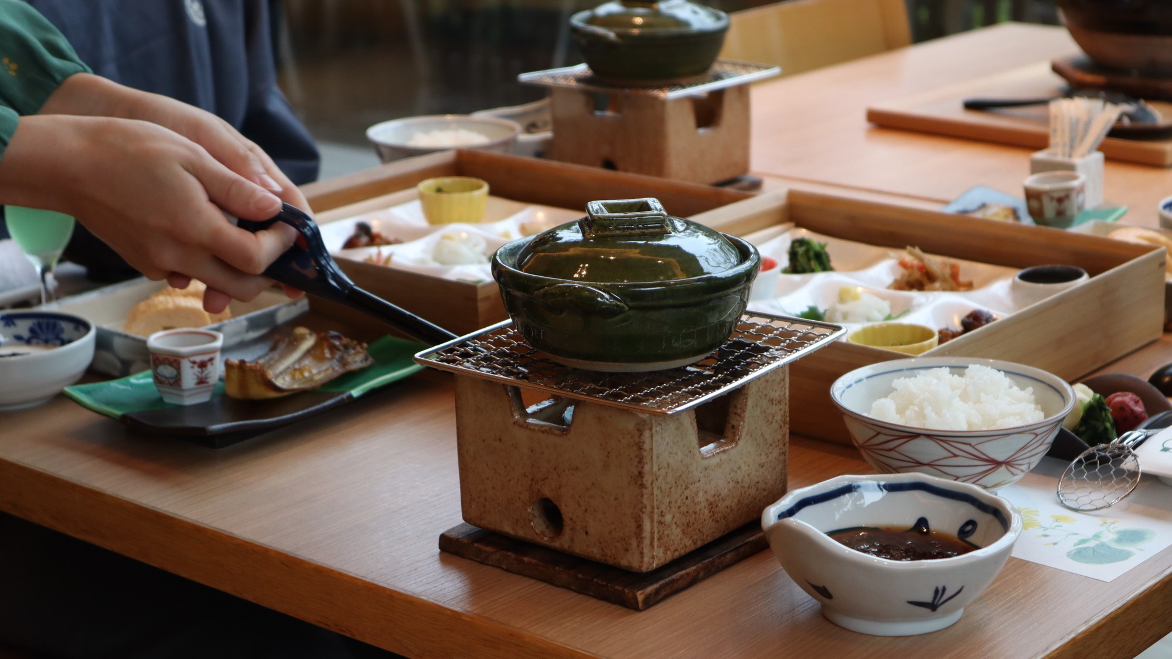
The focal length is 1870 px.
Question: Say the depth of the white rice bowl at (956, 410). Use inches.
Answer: 39.1 in, roughly.

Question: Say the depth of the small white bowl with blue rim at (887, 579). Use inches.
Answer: 34.2 in, roughly.

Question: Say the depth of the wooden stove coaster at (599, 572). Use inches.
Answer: 37.0 in, roughly.

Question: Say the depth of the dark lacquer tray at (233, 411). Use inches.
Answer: 46.2 in, roughly.

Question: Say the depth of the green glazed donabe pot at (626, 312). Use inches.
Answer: 35.5 in, roughly.

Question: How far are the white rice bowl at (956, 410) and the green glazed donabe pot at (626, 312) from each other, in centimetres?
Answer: Somewhere around 20.6 cm.

